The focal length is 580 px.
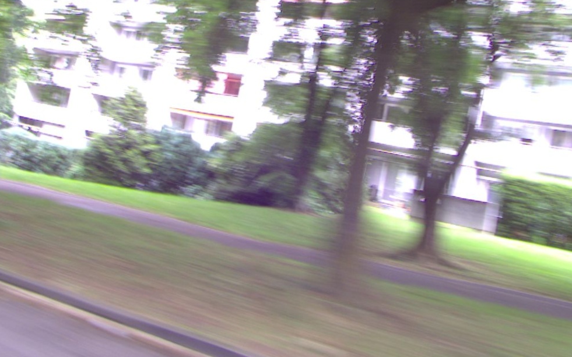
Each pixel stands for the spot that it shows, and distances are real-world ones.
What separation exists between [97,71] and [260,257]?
28.2 feet

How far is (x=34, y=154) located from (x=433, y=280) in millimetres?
26043

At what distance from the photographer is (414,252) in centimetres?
1333

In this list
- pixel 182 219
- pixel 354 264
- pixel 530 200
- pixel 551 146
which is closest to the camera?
pixel 354 264

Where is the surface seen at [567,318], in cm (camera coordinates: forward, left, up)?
(860, -400, -193)

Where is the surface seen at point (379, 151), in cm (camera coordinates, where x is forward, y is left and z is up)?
(644, -103, 29)

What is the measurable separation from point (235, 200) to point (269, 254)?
12.0m

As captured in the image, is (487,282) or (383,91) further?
(487,282)

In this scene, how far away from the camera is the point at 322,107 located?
21.3m

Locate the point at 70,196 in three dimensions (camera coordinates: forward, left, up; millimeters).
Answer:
(15677, 6004, -490)

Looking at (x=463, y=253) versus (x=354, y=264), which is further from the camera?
(x=463, y=253)

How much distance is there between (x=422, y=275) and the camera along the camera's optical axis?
36.7ft

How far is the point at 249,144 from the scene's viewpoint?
23.6m

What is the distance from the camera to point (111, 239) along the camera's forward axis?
890 centimetres

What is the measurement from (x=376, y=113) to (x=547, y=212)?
19.3m

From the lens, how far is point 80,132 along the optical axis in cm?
4078

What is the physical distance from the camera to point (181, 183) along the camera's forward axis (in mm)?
27081

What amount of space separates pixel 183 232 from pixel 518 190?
15.7m

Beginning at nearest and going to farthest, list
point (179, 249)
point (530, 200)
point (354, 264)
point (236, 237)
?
point (354, 264) < point (179, 249) < point (236, 237) < point (530, 200)

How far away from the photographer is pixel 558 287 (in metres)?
11.9

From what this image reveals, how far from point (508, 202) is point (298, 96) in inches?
366

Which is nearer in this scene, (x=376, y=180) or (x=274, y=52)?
(x=376, y=180)

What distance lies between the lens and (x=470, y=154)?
12.9m
